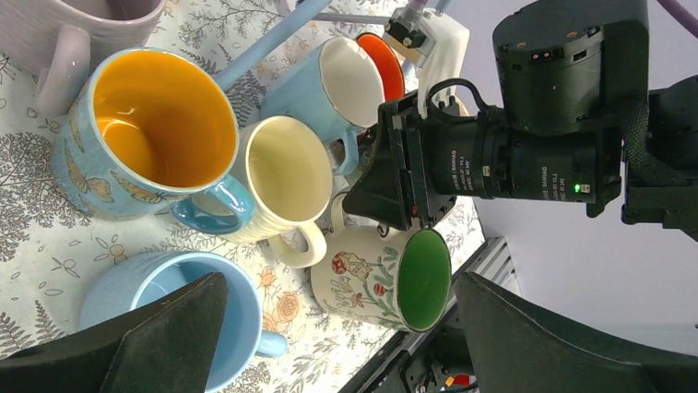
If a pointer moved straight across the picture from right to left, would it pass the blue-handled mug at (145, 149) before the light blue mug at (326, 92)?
no

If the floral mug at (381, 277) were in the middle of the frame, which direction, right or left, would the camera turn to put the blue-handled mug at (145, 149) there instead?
left

